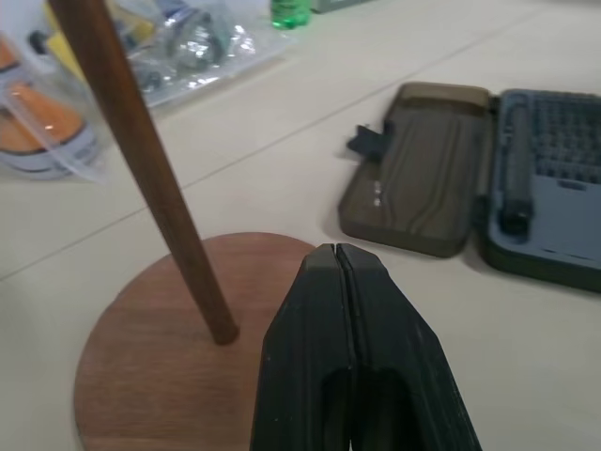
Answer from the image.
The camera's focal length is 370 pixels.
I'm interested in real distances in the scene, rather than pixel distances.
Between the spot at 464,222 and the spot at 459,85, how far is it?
It's about 7.0in.
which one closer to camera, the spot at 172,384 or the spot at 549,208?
The spot at 172,384.
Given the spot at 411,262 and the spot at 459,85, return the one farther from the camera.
The spot at 459,85 is farther.
